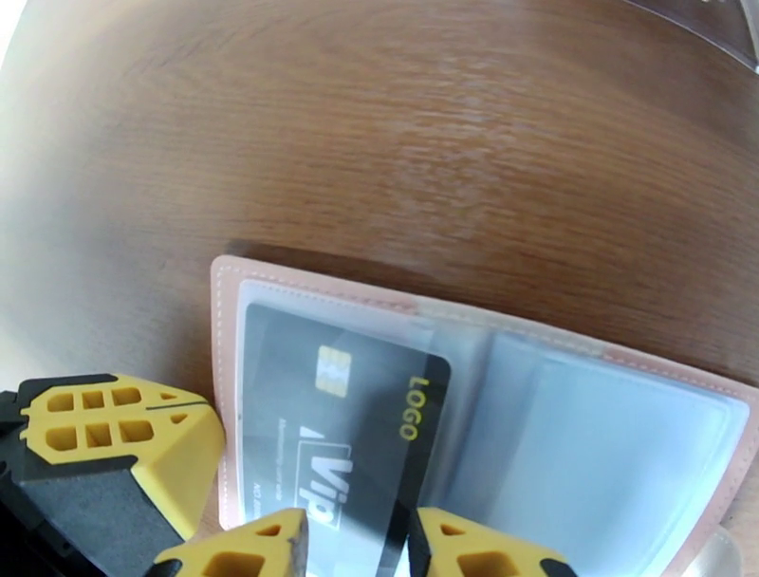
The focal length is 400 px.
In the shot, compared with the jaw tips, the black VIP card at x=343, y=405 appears higher.
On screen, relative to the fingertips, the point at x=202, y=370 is higher.
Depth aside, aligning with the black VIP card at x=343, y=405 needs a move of 0.010 m left and 0.021 m up.
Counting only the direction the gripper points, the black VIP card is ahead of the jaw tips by 0.017 m.
